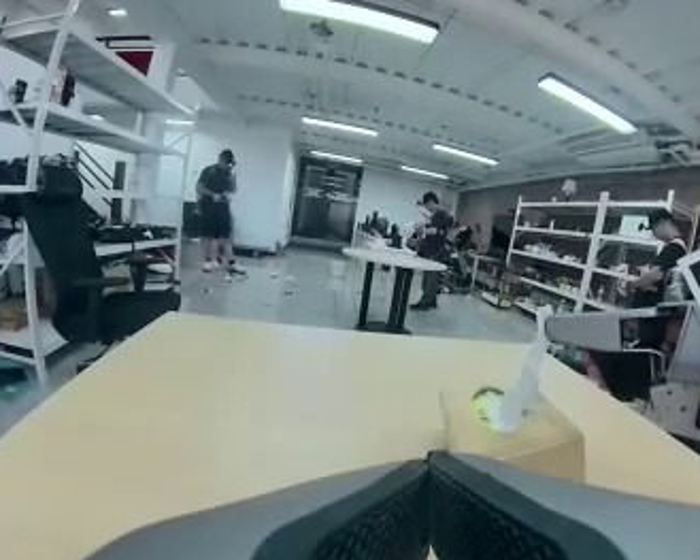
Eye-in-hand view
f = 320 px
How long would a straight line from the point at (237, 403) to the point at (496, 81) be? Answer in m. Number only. 3.799
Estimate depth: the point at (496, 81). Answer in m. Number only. 2.937
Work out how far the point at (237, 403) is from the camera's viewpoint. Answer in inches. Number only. 17.6
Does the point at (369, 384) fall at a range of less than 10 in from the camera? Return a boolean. False
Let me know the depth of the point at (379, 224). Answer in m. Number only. 5.629
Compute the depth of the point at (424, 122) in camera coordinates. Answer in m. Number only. 4.704
